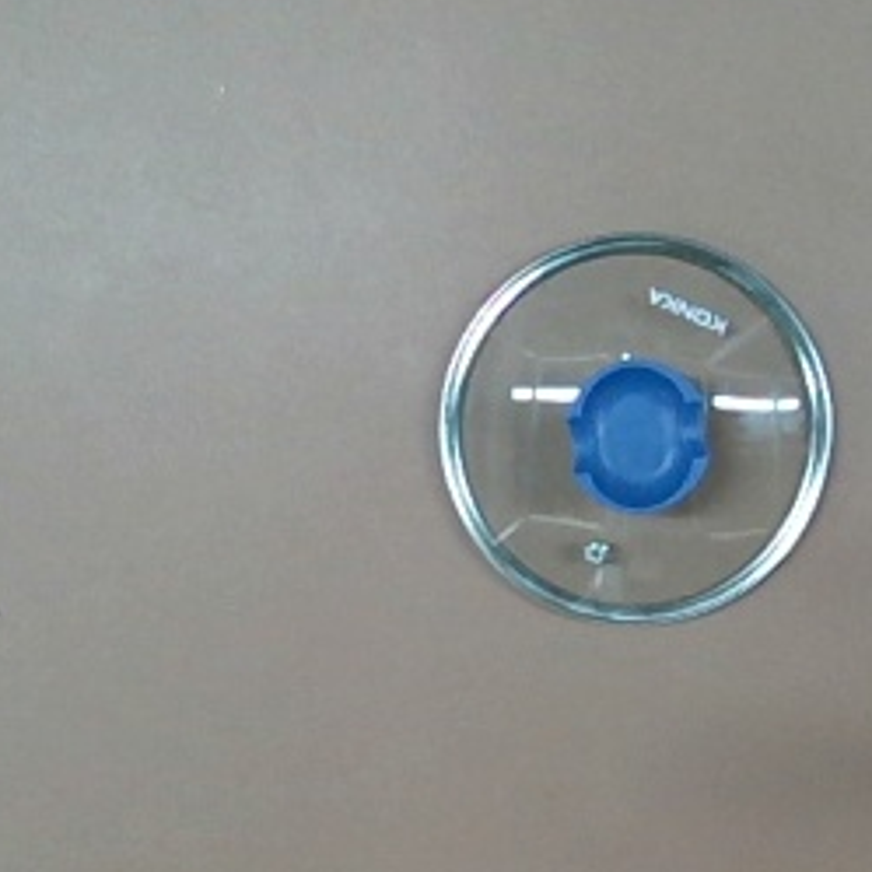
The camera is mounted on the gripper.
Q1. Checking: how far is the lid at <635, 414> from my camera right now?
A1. It's roughly 55.0 centimetres from the lens.

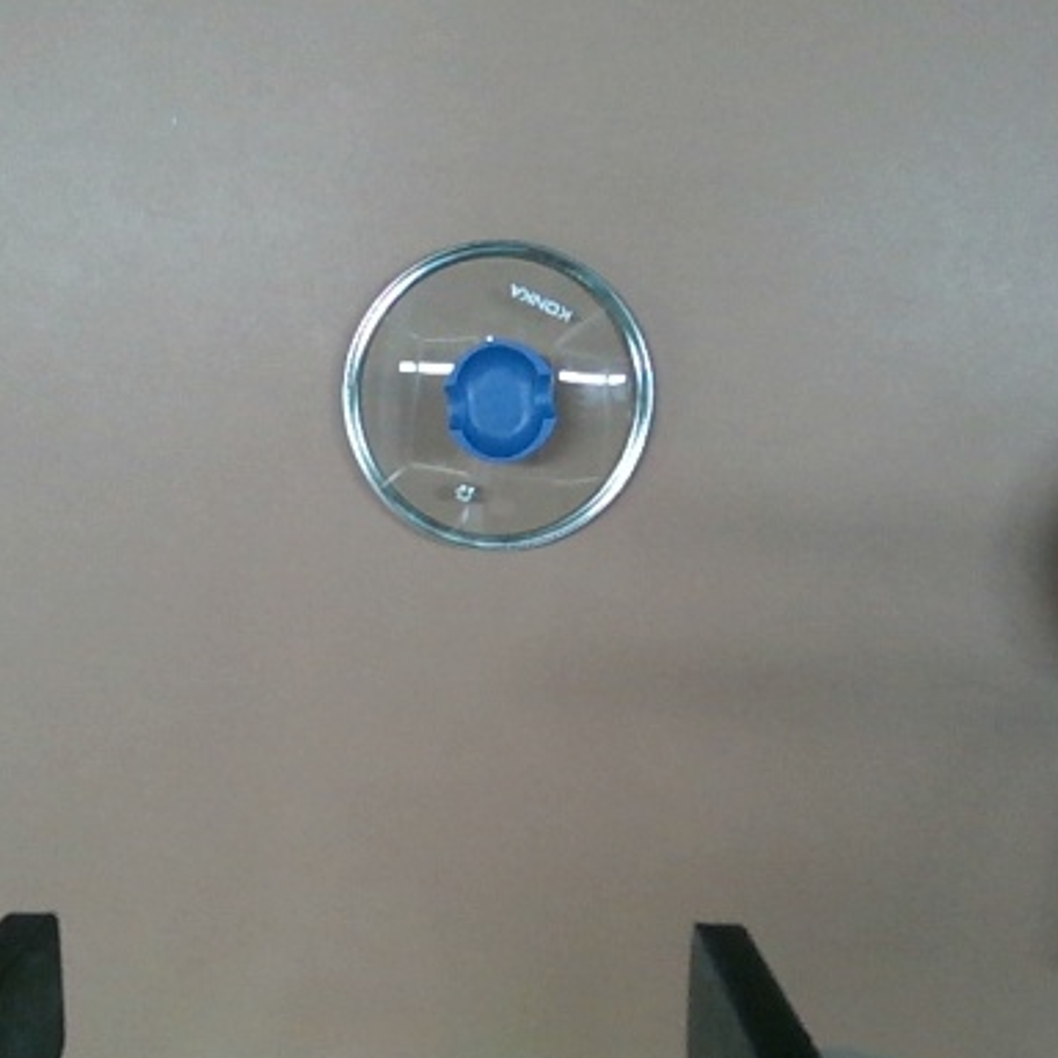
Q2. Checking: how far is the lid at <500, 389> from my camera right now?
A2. It's roughly 54.8 centimetres from the lens.

